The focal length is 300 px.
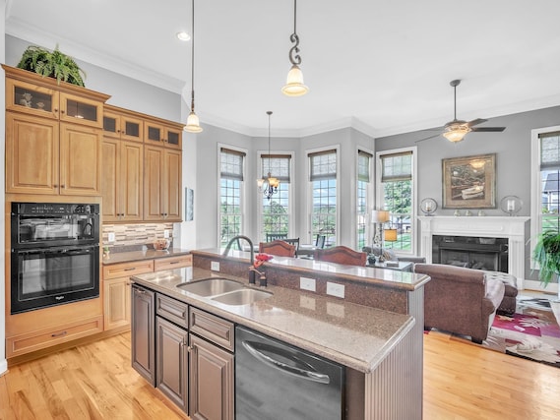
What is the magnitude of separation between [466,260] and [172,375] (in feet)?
20.3

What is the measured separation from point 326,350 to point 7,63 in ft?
13.8

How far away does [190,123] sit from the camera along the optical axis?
291 centimetres

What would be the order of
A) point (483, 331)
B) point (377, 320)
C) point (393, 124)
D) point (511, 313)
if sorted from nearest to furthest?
point (377, 320), point (483, 331), point (511, 313), point (393, 124)

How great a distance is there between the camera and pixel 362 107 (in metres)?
5.93

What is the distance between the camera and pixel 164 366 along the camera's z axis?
218 centimetres

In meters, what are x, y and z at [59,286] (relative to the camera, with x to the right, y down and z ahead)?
(-2.26, 0.79, 3.00)

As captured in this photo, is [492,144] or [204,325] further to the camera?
[492,144]

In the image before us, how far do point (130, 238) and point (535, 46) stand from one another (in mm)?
5850

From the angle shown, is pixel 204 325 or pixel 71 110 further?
pixel 71 110

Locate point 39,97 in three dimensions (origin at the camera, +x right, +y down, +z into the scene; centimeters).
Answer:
(-240, -112, 292)

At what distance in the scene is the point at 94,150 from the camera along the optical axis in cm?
329

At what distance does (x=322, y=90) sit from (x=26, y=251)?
4584 millimetres

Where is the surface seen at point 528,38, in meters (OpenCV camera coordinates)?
(2.95, -2.04, 3.63)

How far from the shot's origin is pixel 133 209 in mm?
3865

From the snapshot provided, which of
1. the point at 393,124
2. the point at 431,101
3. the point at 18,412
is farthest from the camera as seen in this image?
the point at 393,124

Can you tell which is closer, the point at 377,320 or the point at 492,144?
the point at 377,320

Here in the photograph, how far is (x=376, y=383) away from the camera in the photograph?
1285mm

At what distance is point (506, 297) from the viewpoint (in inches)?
170

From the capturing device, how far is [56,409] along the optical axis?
2.19 m

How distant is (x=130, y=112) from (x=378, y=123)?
5.28 meters

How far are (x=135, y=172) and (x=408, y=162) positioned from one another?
5937 millimetres

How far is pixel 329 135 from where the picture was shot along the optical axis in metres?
6.89
